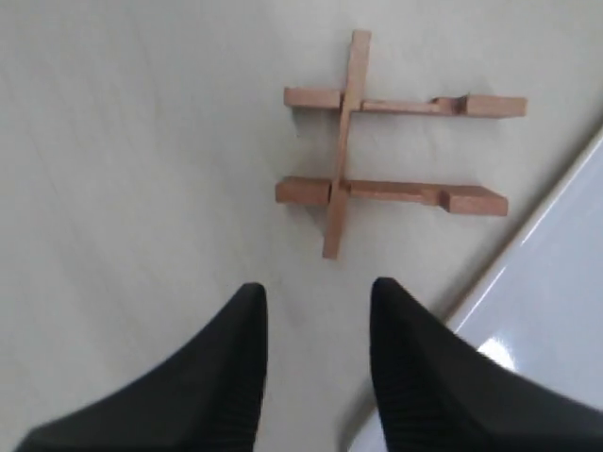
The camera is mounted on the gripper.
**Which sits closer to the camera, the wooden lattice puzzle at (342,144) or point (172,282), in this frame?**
The wooden lattice puzzle at (342,144), I think.

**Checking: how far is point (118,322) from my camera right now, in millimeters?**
Point (118,322) sits about 194mm away.

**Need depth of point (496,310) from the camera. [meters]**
Estimated at 0.179m.

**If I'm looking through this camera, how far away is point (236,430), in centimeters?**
About 8.0cm from the camera.

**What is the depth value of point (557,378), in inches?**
7.2in from the camera.

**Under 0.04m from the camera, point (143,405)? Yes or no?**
no

